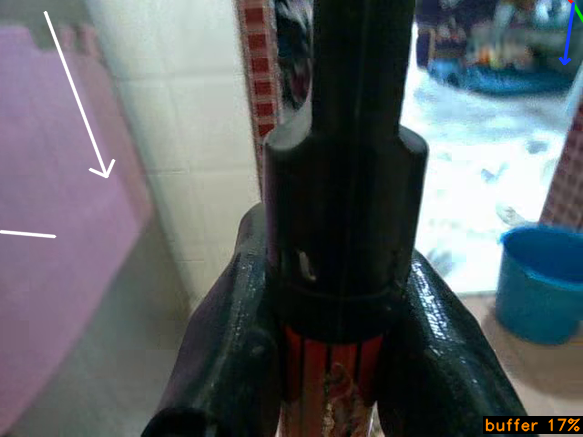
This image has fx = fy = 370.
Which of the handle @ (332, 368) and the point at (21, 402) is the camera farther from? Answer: the point at (21, 402)
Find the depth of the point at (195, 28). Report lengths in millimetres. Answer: 792 millimeters
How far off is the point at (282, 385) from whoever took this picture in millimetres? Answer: 66 millimeters
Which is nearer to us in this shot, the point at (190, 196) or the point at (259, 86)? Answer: the point at (259, 86)
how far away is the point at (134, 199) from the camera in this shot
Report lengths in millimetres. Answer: 786 millimeters
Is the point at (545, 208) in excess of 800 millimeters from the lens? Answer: yep
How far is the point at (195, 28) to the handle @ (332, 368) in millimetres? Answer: 876 millimeters
